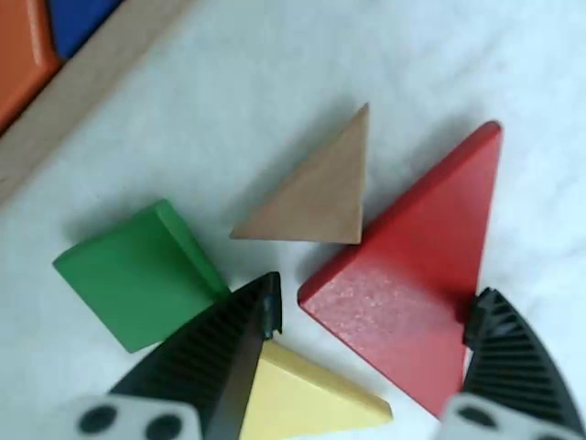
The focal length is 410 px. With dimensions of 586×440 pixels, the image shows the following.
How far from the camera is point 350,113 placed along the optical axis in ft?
0.326

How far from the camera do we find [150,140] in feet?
0.337

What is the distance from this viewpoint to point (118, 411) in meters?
0.072

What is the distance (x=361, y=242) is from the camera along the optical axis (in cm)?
10.6

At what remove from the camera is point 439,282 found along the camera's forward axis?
10.8 centimetres

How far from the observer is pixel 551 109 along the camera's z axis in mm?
98

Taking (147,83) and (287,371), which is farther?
(287,371)

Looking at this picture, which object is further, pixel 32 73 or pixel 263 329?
pixel 263 329

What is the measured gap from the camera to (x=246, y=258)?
4.54 inches

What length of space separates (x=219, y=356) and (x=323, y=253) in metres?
0.040

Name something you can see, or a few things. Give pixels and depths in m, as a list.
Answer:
- yellow triangle [302,399]: 0.123 m
- green square [138,276]: 0.108 m
- tan triangle [316,188]: 0.099 m
- red triangle [412,276]: 0.107 m
- tray [74,99]: 0.092 m

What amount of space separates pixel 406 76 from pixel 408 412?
0.343ft

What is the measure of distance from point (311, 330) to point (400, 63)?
0.078m

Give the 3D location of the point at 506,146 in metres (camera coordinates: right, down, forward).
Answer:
(0.050, -0.018, 0.102)

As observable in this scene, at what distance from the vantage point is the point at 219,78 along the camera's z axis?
97 mm

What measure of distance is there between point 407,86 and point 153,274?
79 mm

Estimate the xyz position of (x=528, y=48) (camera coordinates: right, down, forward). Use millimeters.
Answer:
(51, -39, 93)
